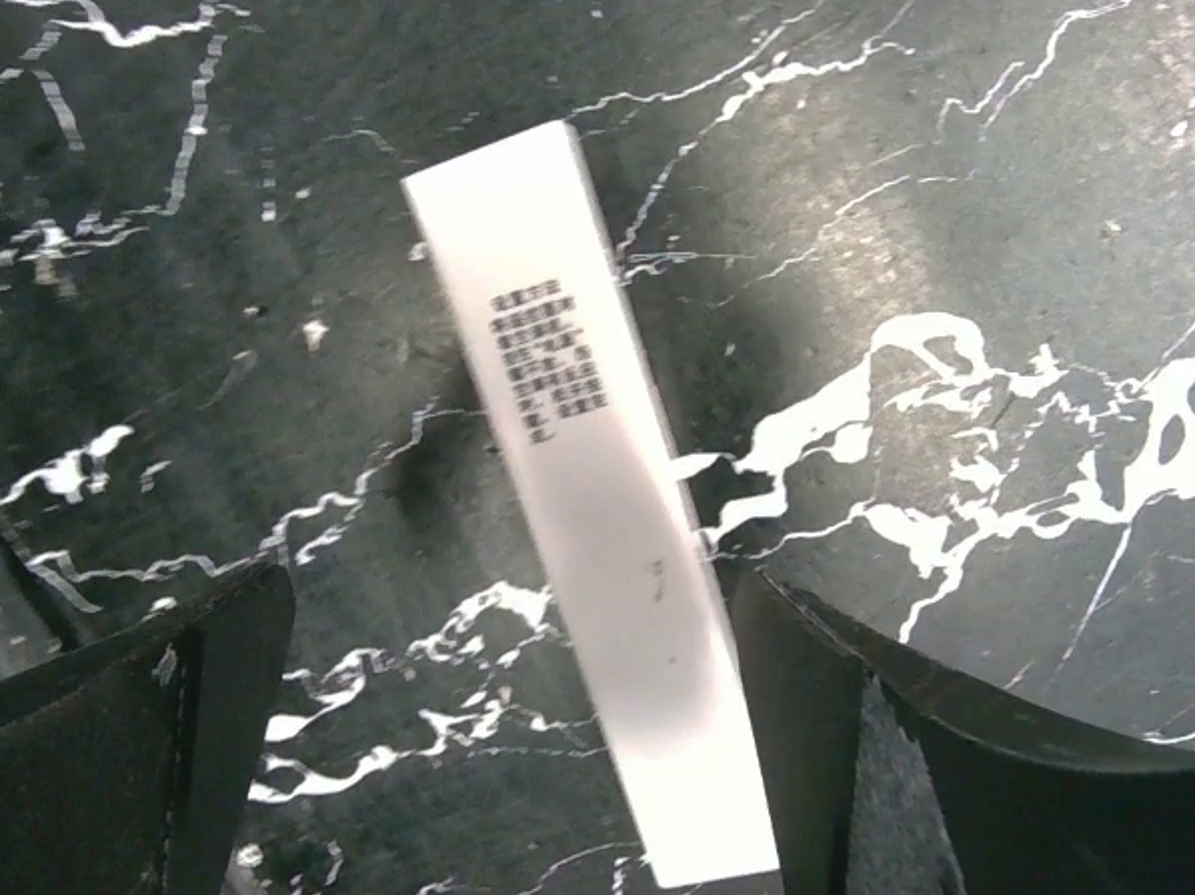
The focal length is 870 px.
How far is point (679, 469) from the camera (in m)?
0.181
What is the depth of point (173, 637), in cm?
10.6
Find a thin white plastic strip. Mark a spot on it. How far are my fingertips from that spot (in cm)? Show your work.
Where the fingertips would meet: pixel (508, 584), depth ≈ 14.9 cm
Thin white plastic strip: pixel (501, 203), depth ≈ 14.8 cm
Ahead = object depth − fingertip depth = 14.8 − 14.9 = -0.1 cm
Right of the fingertips ≈ -0.1 cm
Down from the fingertips ≈ -6.5 cm
Total distance = √(ahead² + right² + down²) = √((-0.1)² + (-0.1)² + (-6.5)²) = 6.5 cm
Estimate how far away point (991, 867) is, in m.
0.065
